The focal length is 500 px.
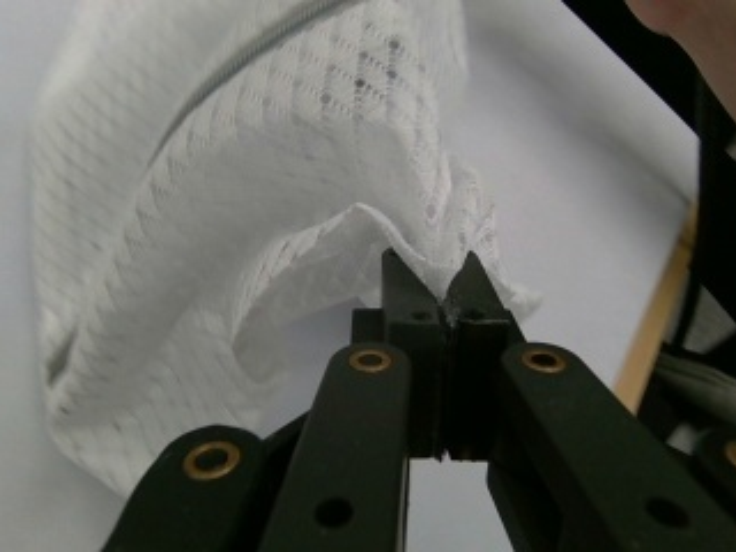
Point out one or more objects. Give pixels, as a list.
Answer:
- mesh (233, 196)

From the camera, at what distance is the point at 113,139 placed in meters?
0.186

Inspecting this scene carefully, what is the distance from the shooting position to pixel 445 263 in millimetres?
101

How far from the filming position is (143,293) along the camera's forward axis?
0.498 feet

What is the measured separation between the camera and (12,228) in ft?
0.560

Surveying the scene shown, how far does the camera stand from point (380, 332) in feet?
0.299

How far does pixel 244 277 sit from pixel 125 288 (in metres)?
0.035

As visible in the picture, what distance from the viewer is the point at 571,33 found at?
16.82 inches

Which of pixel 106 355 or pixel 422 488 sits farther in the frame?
pixel 422 488

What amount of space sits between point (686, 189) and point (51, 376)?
0.446 m

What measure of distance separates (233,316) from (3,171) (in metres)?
0.100

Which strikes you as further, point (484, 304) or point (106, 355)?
point (106, 355)

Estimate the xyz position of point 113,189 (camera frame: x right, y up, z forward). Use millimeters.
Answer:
(-92, 31, 181)

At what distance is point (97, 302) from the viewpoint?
6.01 inches

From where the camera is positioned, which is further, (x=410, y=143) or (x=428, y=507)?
(x=428, y=507)

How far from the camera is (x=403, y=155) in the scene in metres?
0.113

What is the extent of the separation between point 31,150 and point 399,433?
19.0 centimetres

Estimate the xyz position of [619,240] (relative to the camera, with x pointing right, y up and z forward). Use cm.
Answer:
(16.9, 2.4, 33.2)
